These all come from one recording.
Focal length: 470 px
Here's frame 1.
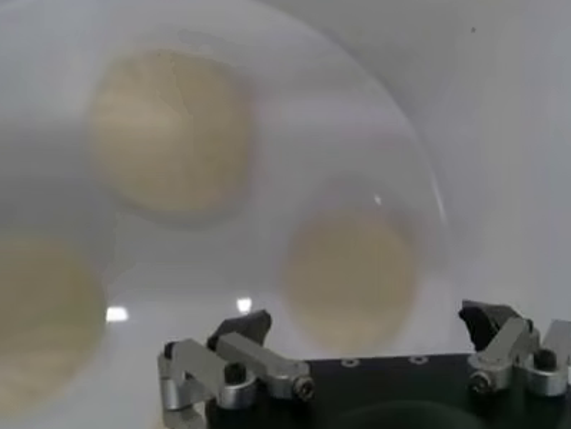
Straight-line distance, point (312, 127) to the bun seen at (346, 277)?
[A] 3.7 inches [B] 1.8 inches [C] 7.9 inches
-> [A] 3.7 inches
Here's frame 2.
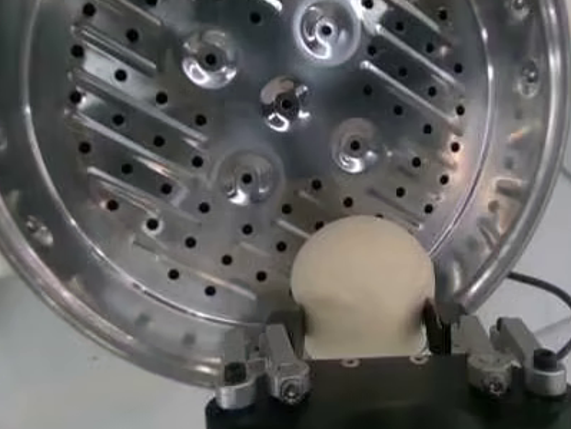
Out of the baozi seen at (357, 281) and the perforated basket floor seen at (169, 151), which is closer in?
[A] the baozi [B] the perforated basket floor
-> [A] the baozi
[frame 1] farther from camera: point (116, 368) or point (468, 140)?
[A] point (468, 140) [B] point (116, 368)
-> [A] point (468, 140)
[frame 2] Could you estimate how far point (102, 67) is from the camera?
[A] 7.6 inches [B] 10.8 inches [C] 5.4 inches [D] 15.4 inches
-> [B] 10.8 inches
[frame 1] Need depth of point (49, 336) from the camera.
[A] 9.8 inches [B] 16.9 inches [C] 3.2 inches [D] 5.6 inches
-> [A] 9.8 inches
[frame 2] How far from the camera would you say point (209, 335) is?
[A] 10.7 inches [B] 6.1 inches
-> [A] 10.7 inches
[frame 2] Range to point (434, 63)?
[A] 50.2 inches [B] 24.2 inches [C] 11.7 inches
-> [C] 11.7 inches
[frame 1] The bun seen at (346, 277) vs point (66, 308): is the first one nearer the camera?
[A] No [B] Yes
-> [A] No
